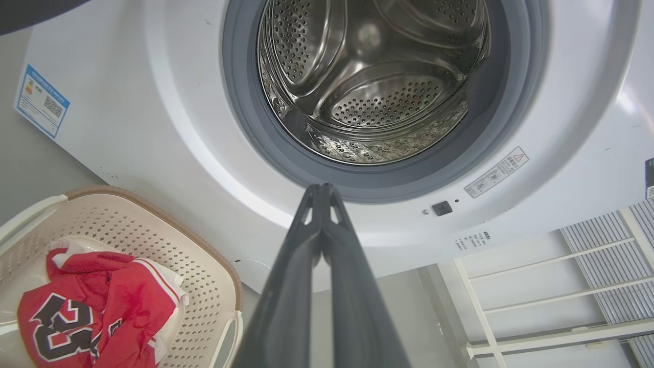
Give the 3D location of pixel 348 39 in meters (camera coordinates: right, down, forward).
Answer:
(0.055, -0.322, 0.587)

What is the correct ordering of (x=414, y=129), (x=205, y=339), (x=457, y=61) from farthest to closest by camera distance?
(x=414, y=129) → (x=457, y=61) → (x=205, y=339)

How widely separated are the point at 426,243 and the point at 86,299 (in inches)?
18.80

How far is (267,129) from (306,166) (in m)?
0.079

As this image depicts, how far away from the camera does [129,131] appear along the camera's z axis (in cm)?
35.3

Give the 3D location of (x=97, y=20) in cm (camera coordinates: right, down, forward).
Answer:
(-25.3, -17.3, 26.4)

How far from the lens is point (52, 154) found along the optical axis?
1.335 ft

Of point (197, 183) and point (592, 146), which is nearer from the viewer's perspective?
point (592, 146)

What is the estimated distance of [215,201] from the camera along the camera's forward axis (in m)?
0.411

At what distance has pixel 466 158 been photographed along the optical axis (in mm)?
311

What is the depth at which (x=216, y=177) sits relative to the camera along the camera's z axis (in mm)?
382

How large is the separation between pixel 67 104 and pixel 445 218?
1.891 ft

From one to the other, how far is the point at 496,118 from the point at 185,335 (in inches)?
22.66

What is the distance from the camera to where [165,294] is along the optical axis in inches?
14.68

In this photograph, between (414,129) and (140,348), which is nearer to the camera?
(140,348)

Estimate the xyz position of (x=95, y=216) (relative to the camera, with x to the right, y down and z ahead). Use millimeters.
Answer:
(-350, 62, 370)

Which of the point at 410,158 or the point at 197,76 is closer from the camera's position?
the point at 197,76

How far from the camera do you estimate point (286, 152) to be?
372 mm

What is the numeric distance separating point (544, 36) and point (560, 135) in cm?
11.4

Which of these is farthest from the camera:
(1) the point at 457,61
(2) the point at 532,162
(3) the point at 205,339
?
(1) the point at 457,61

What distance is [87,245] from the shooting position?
0.398m

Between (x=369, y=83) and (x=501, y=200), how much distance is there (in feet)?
1.424

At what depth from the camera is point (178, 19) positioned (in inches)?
10.61
